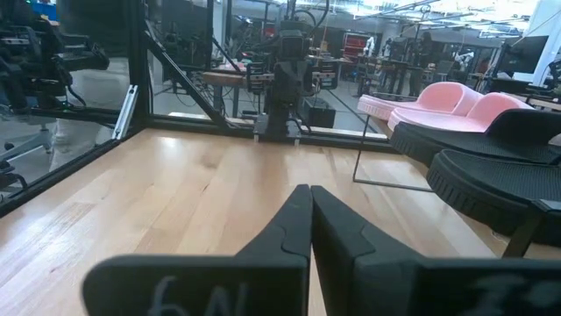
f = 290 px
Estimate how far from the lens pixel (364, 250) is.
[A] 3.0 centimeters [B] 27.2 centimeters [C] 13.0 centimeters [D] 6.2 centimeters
[D]
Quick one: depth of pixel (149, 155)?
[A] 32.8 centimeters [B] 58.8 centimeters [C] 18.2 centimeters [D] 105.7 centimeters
[B]
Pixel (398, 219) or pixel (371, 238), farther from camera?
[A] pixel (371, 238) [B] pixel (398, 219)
[B]
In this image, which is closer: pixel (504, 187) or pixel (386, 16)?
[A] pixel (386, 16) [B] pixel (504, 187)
[B]
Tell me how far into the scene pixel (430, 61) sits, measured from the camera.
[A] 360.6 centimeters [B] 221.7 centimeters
[A]
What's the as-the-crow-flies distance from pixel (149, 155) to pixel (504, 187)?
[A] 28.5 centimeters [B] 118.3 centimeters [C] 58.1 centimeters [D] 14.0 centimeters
[C]
